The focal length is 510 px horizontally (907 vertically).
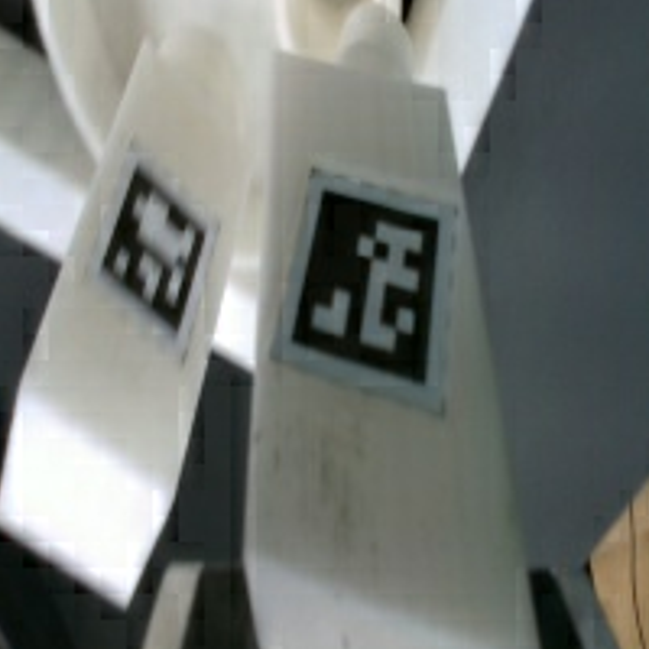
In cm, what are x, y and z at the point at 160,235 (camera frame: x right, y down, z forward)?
(-4.3, -1.3, 13.6)

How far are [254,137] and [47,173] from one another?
0.219 feet

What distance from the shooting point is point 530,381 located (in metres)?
0.225

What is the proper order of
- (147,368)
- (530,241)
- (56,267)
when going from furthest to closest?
(56,267) → (530,241) → (147,368)

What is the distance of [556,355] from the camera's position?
21.8 cm

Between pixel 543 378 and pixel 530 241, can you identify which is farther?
pixel 543 378

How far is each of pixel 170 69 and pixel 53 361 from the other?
6.0 centimetres

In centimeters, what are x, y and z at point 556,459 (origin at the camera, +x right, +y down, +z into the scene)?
(11.2, 3.6, 24.4)

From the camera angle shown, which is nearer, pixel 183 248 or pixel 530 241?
pixel 183 248

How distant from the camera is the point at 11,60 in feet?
0.577

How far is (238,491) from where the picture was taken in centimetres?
27.7

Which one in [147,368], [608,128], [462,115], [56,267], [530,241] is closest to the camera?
[147,368]

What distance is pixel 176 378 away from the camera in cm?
12.9

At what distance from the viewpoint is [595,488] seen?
0.250 meters

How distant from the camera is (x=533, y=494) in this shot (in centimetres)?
25.6

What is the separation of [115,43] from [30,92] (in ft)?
0.102

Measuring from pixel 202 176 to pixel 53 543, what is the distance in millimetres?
66

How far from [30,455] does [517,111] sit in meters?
0.157

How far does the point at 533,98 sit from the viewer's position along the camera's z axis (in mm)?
174

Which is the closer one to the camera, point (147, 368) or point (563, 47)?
point (147, 368)

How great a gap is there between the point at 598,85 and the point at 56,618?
352 millimetres

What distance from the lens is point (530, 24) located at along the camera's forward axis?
0.164 meters

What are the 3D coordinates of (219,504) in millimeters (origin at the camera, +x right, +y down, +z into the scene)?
(-58, 55, 282)
